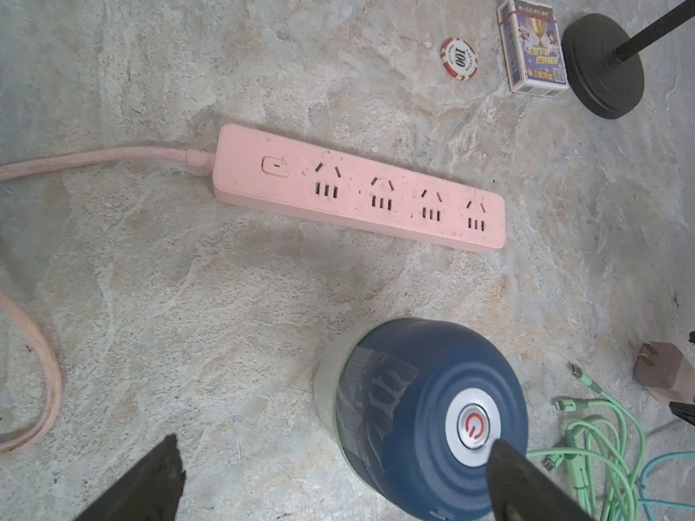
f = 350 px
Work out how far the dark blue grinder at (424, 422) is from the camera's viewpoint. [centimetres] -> Around 13.9 centimetres.
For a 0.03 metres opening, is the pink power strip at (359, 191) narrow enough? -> No.
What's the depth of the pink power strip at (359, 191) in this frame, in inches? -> Around 9.6 inches.
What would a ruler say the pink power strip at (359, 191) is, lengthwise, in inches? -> Around 8.7 inches.
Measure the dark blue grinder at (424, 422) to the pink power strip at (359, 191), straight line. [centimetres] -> Around 14.7 centimetres.
